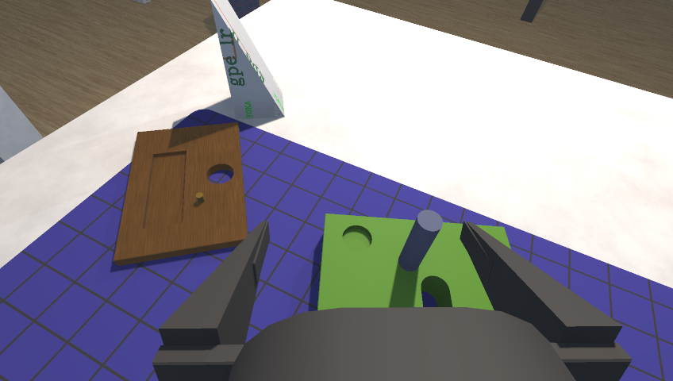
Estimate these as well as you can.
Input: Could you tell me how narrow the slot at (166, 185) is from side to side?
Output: around 3.2 centimetres
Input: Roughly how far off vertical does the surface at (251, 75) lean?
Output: around 0 degrees
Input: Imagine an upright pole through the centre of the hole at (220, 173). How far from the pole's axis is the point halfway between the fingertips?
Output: around 18.1 centimetres
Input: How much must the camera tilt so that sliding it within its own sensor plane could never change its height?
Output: around 39 degrees
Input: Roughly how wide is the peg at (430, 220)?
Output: around 1.6 centimetres
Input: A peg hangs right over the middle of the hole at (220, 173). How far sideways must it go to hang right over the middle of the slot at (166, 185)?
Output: around 5.0 centimetres
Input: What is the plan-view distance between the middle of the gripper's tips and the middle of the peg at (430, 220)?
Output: around 5.9 centimetres
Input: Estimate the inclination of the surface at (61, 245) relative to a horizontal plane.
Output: around 0 degrees
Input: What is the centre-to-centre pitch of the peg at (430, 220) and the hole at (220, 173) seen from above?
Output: around 19.8 centimetres
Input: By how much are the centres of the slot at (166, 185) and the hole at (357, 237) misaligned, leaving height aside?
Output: around 18.8 centimetres
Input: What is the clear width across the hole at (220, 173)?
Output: around 2.6 centimetres
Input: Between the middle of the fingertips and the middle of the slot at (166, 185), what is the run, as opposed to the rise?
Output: around 20.4 centimetres
